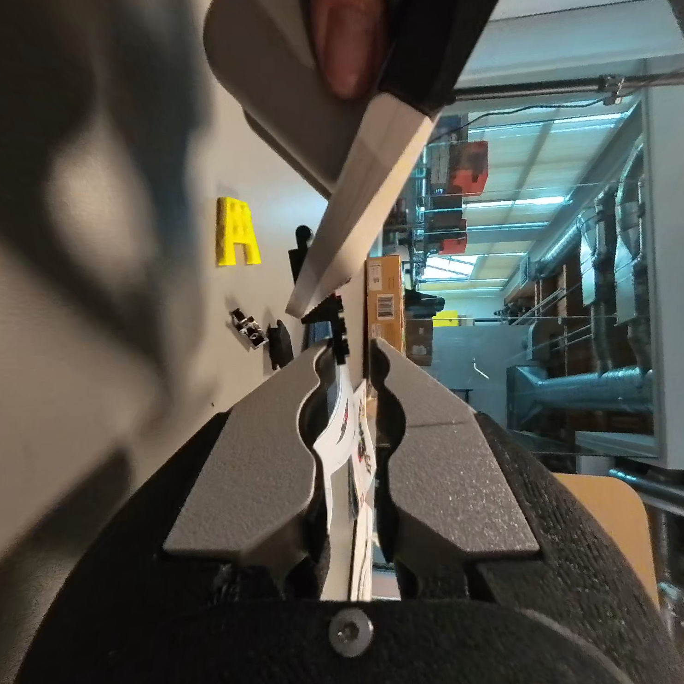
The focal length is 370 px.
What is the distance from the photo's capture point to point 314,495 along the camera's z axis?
71 millimetres

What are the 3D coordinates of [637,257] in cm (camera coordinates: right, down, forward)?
(260.1, -69.5, 326.0)

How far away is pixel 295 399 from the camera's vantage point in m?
0.10

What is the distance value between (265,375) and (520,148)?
5191 mm

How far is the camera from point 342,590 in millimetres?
351

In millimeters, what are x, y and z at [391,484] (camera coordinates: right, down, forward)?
(10, 30, 73)

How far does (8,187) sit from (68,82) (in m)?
0.03

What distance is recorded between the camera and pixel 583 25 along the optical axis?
2.81m

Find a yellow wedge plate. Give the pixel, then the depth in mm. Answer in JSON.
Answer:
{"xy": [237, 232], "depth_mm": 149}

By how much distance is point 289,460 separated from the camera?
0.262ft

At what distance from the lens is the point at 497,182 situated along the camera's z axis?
16.653 feet

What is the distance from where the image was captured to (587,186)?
4647 millimetres

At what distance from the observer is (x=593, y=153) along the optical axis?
4.39m

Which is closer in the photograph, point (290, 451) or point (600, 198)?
point (290, 451)

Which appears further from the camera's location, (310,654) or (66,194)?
(66,194)

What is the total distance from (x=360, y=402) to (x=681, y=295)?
10.243 feet

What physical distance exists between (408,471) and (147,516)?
2.05 inches
